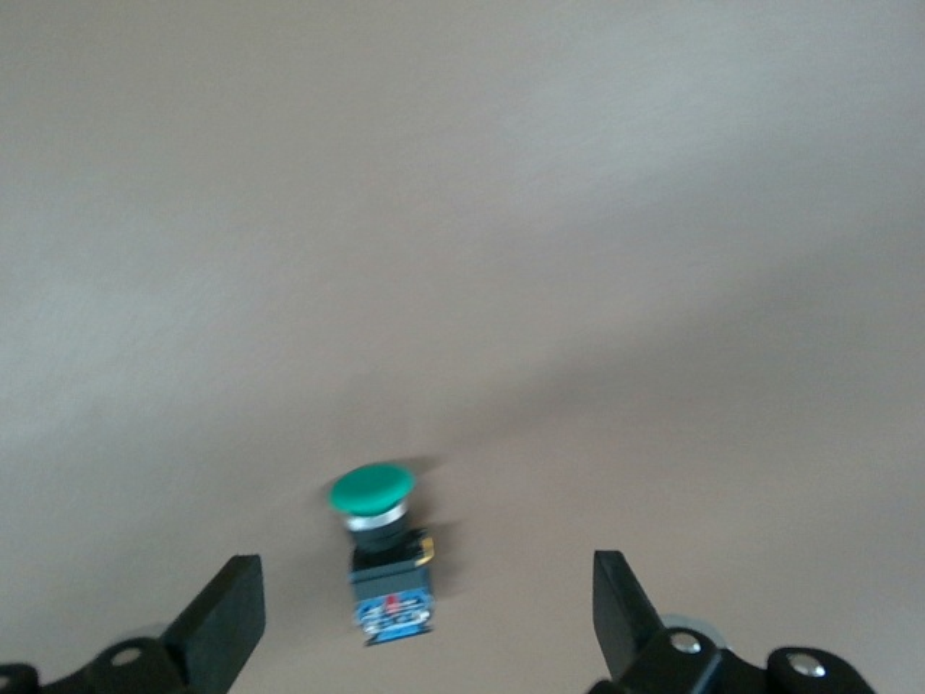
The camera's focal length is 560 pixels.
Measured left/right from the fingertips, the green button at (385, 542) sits 28mm to the left.
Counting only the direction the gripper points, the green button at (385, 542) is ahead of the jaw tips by 91mm.
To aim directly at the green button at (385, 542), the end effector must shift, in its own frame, down.
